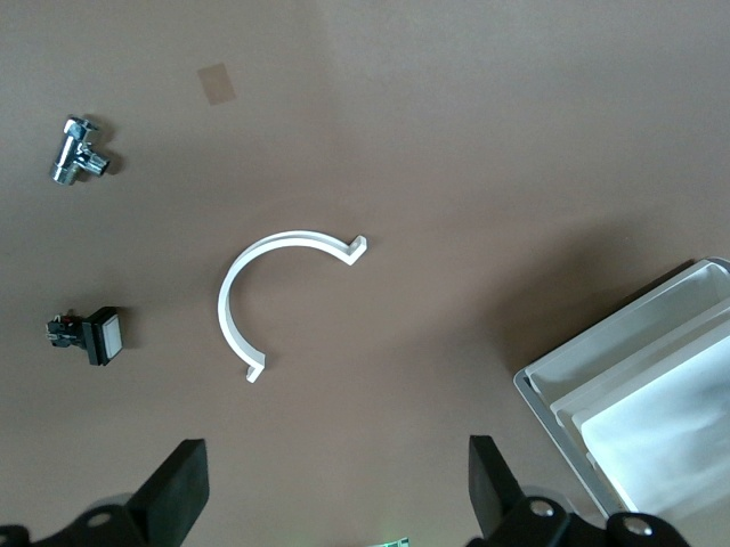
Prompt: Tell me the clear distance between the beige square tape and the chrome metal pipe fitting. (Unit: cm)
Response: 9

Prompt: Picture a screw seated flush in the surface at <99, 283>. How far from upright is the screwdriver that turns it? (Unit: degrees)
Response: 0

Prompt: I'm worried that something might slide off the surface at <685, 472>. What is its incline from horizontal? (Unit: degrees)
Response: 87

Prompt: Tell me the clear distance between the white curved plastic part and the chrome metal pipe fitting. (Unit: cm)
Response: 13

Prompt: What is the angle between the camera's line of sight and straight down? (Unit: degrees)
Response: 24

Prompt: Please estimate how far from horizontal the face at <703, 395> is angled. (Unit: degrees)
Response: 9

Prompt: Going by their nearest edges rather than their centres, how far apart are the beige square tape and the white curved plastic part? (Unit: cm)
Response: 12

